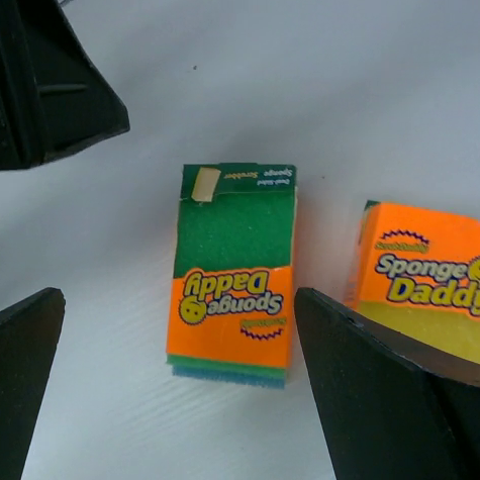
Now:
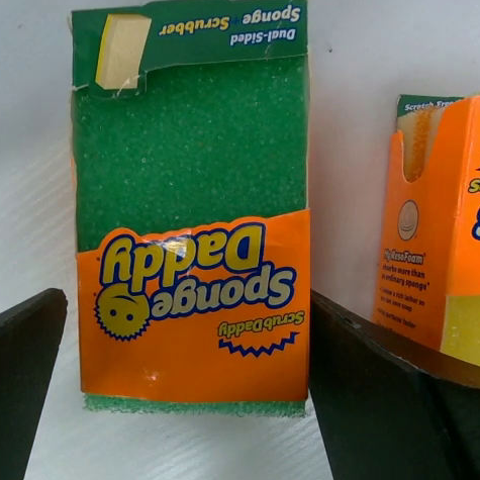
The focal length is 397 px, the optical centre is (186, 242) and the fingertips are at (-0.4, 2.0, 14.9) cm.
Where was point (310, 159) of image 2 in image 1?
[296, 239]
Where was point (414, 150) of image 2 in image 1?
[363, 229]
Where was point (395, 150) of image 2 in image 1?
[359, 228]
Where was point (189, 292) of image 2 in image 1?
[227, 302]
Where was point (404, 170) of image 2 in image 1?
[358, 238]
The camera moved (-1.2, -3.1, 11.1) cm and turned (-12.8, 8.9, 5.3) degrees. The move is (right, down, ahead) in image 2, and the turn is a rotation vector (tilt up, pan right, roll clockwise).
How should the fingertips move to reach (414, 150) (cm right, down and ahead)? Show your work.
Match in image 1: (363, 229)
Lens distortion: small
Corrected for the turn = (363, 229) rotated by (12.8, -8.9, -5.3) degrees = (292, 128)
Parallax in x = 292 - 414 = -122 px
Pixels from centre = 292 - 186 = 106 px
Depth = (focal length * move right - pixels from centre * move ahead) / parallax = (397 * (-1.2) - 106 * 11.1) / (-122) = (-476.4 - 1176.6) / (-122) = -1653 / (-122) = 13.5 cm
Right of the camera = (x - centre x) * depth / focal length = (414 - 186) * 13.5 / 397 = 7.8 cm
Down from the camera = (y - centre y) * depth / focal length = (150 - 242) * 13.5 / 397 = -3.1 cm
Offset = (right, down, depth) - fingertips = (7.8, -3.1, 13.5) - (-0.4, 2.0, 14.9) = (8.2, -5.1, -1.4) cm
Would the fingertips close on that exact spot? no
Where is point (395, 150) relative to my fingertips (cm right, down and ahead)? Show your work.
Match in image 1: (359, 228)
Lens distortion: small
Corrected for the turn = (359, 228) rotated by (12.8, -8.9, -5.3) degrees = (288, 127)
Parallax in x = 288 - 395 = -107 px
Pixels from centre = 288 - 186 = 102 px
Depth = (focal length * move right - pixels from centre * move ahead) / parallax = (397 * (-1.2) - 102 * 11.1) / (-107) = (-476.4 - 1132.2) / (-107) = -1608.6 / (-107) = 15.0 cm
Right of the camera = (x - centre x) * depth / focal length = (395 - 186) * 15.0 / 397 = 7.9 cm
Down from the camera = (y - centre y) * depth / focal length = (150 - 242) * 15.0 / 397 = -3.5 cm
Offset = (right, down, depth) - fingertips = (7.9, -3.5, 15.0) - (-0.4, 2.0, 14.9) = (8.3, -5.5, 0.1) cm
Would the fingertips close on that exact spot? no
